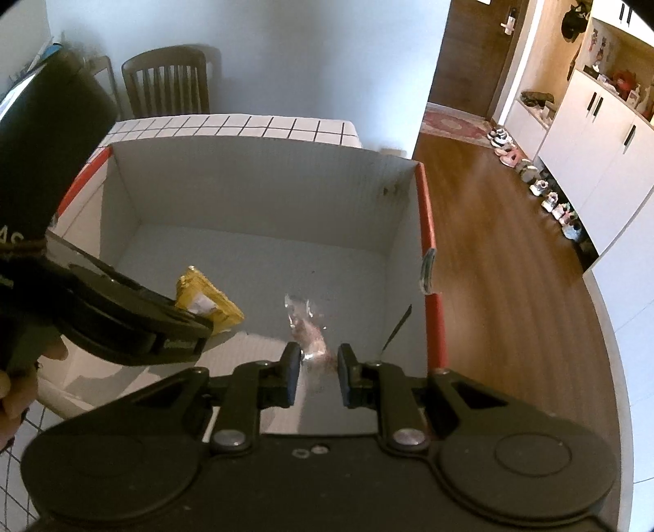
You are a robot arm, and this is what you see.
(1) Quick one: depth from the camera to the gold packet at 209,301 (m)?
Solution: 0.204 m from the camera.
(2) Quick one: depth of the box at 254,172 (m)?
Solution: 0.242 m from the camera.
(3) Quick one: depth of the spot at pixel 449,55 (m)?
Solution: 1.913 m from the camera.
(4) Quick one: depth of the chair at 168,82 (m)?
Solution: 0.915 m from the camera.
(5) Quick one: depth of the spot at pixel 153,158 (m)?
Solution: 0.233 m from the camera.
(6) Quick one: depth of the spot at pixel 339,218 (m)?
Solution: 0.268 m from the camera.
